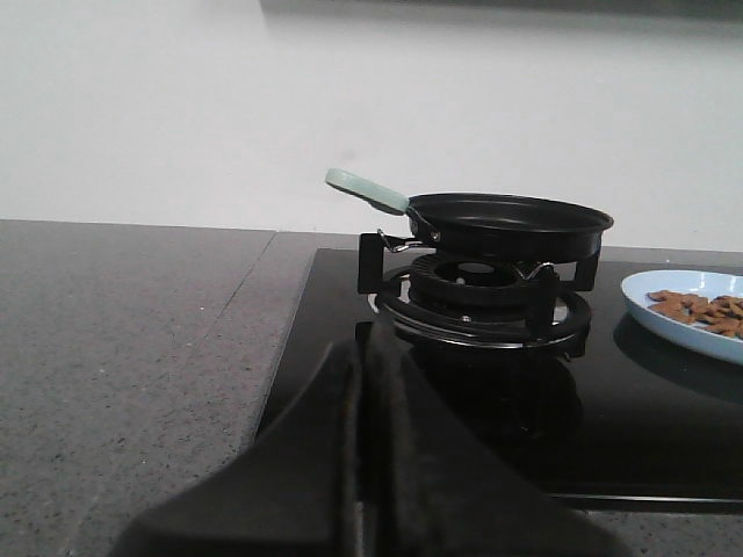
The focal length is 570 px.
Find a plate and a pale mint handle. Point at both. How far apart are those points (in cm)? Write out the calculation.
Plate: pixel (702, 283), depth ≈ 54.4 cm
Pale mint handle: pixel (383, 197), depth ≈ 40.1 cm
Difference in the image plane ≈ 31.2 cm
Depth difference = 54.4 − 40.1 = 14.3 cm
Total distance = √(difference in the image plane² + depth difference²) = √(31.2² + 14.3²) = 34.3 cm
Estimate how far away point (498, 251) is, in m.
0.398
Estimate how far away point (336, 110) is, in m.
0.704
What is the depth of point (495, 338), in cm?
40.2
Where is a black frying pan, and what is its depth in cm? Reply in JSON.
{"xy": [489, 215], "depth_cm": 53.7}
